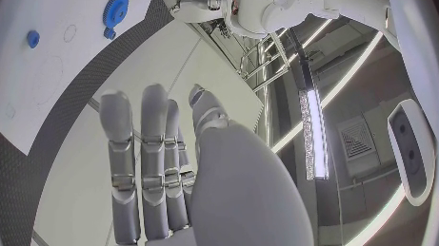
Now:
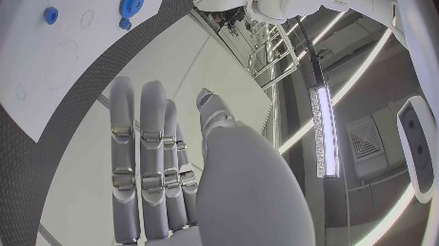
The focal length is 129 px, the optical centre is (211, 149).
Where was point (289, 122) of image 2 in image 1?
[280, 123]
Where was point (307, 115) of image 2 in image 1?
[297, 117]
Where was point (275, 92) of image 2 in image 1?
[267, 94]
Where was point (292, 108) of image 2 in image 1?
[284, 110]
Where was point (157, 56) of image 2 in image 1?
[147, 59]
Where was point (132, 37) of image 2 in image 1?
[119, 44]
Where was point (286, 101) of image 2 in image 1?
[277, 102]
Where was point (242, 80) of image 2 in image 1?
[232, 82]
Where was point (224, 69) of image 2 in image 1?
[214, 72]
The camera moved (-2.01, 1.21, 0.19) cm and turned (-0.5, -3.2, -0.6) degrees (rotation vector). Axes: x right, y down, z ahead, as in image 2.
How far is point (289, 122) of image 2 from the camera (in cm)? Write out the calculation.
Match in image 1: (280, 123)
Lens distortion: too large to triangulate
Estimated depth ≈ 255.9 cm
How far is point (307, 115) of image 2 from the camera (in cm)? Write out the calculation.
Match in image 1: (297, 117)
Lens distortion: too large to triangulate
Estimated depth ≈ 219.7 cm
